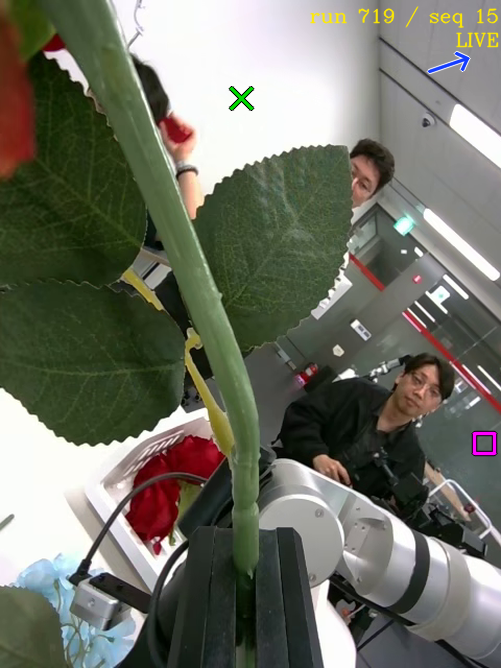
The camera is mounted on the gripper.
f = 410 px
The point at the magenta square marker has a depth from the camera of 15.5 ft.
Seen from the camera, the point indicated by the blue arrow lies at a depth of 8.8 ft.
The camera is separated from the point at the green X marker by 9.0 ft.
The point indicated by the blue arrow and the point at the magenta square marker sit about 12.9 ft from each other.
